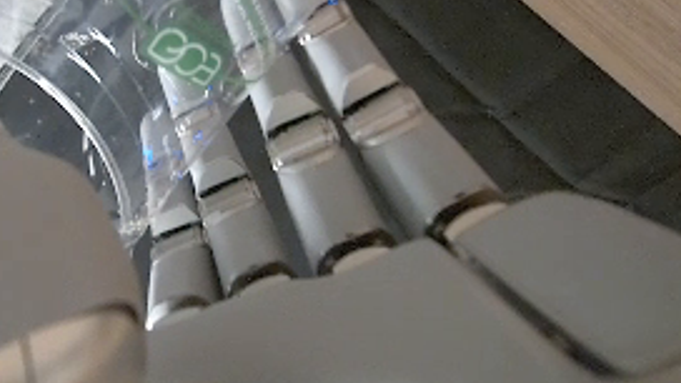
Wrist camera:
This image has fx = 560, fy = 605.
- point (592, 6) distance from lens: 18 inches
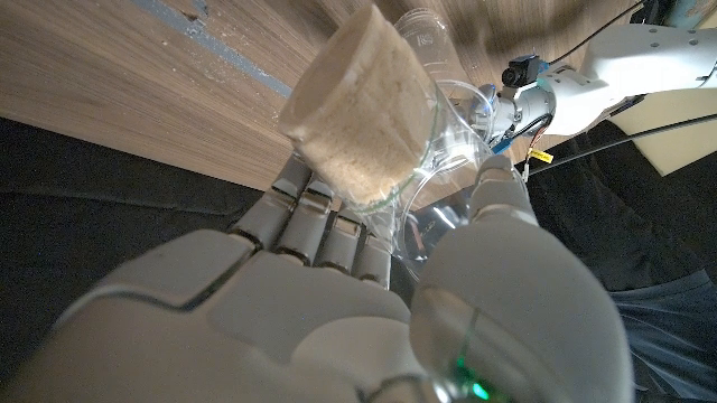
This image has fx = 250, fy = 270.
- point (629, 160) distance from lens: 41 inches
